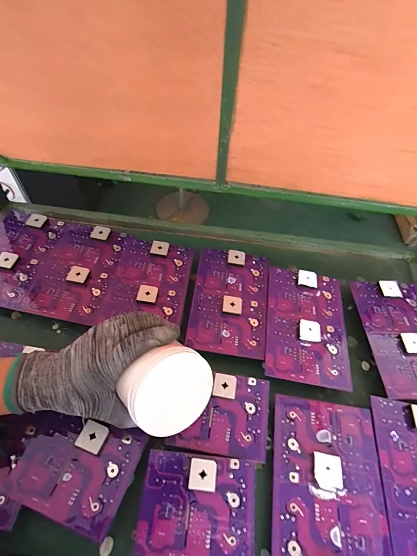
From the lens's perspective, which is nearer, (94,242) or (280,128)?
(280,128)

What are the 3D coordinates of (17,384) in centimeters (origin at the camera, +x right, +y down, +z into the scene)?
(-20.6, 11.5, 32.6)

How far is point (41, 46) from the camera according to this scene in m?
0.29

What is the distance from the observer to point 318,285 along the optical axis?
1.731 feet

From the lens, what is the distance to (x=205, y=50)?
0.33 m

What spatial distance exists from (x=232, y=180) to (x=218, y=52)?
0.19 meters

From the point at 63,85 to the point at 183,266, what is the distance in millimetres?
307

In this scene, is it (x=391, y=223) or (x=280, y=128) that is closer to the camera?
(x=280, y=128)

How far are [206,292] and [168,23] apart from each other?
346mm

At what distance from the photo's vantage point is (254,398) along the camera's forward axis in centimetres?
41.3

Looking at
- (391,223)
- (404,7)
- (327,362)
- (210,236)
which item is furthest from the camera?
(391,223)

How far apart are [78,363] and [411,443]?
16.66 inches

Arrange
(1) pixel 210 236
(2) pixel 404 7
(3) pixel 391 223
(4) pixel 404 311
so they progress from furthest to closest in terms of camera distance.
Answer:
(3) pixel 391 223 → (1) pixel 210 236 → (4) pixel 404 311 → (2) pixel 404 7

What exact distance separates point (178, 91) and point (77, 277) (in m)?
0.32

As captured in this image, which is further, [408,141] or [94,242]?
[94,242]

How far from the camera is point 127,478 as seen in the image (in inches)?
13.78

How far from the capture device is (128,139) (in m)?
0.46

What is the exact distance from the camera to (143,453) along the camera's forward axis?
369mm

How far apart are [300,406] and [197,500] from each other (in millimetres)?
173

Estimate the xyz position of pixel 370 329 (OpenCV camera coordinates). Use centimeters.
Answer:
(25.8, 8.2, 48.0)

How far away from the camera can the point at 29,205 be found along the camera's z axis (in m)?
0.62

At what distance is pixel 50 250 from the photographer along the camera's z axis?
0.55 meters

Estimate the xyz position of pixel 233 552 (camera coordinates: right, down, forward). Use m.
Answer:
(0.026, 0.290, 0.320)
